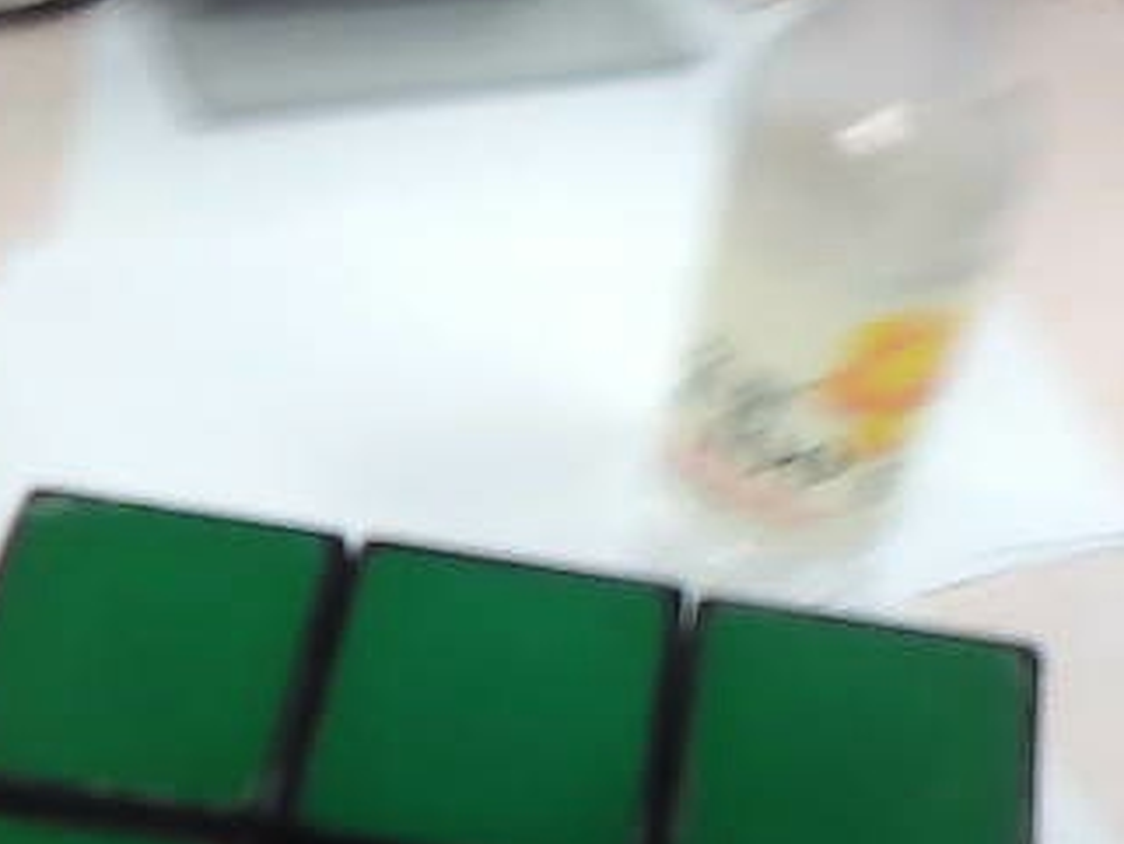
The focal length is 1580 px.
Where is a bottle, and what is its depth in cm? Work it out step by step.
Location: (880, 155)
Edges: (741, 138), (1017, 202)
Apparent span = sqrt((1017 - 741)^2 + (202 - 138)^2) = 283 px
True span: about 5.9 cm
Distance = focal length * true span / apparent span = 1580 * 5.9 / 283 = 32.9 cm
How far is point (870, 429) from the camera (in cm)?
36.0
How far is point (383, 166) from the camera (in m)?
0.508
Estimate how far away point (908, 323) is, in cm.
33.7
